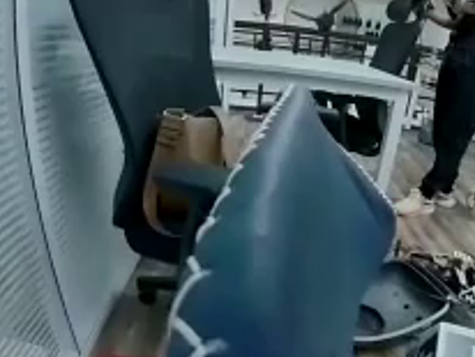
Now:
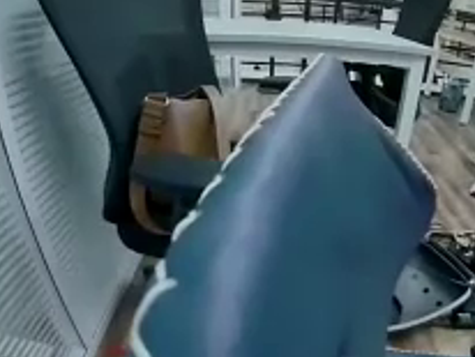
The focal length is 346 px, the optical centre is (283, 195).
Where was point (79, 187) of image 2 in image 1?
[82, 196]
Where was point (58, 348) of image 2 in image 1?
[53, 352]
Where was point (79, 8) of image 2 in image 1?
[107, 26]
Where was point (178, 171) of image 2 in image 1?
[196, 176]
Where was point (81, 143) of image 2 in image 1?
[89, 153]
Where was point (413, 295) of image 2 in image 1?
[394, 311]
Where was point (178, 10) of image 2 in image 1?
[189, 35]
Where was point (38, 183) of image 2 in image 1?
[51, 185]
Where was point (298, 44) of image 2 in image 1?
[289, 74]
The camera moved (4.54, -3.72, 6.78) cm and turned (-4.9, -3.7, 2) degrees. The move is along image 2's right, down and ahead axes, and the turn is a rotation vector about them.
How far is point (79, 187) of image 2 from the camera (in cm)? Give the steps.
In image 1: (82, 196)
Lens distortion: too large to triangulate
Depth ≈ 79.0 cm
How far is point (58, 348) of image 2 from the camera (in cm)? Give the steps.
In image 1: (53, 352)
Lens distortion: too large to triangulate
Depth ≈ 71.5 cm
